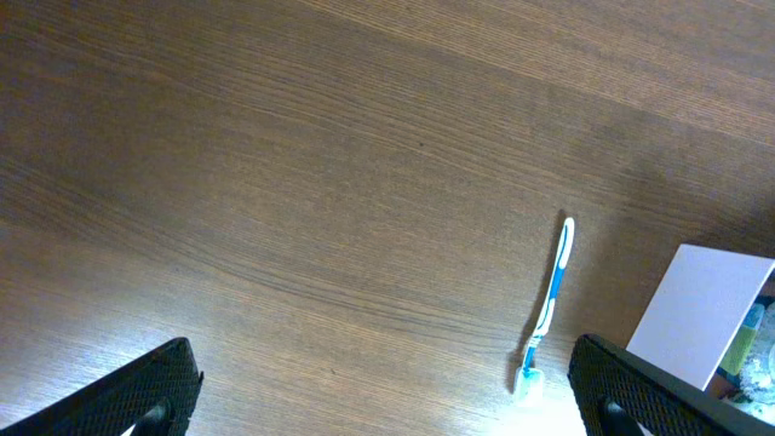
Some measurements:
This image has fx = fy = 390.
### In the picture from the camera on the wrist, what's the up/down difference between the blue-and-white toothbrush and the gripper's direction line in cm? Use a full sentence.
Viewed through the wrist-mounted camera, the blue-and-white toothbrush is displaced vertically from the gripper's boresight by 25.3 centimetres down.

### 30 centimetres forward along the gripper axis — would that still leave it short of the blue-and-white toothbrush? (Y/N)
N

### How far to the left or right of where the gripper is pointing is the blue-and-white toothbrush in cm? Use a full sentence.
In the left-right direction, the blue-and-white toothbrush is displaced from the claw by 14.0 centimetres right.

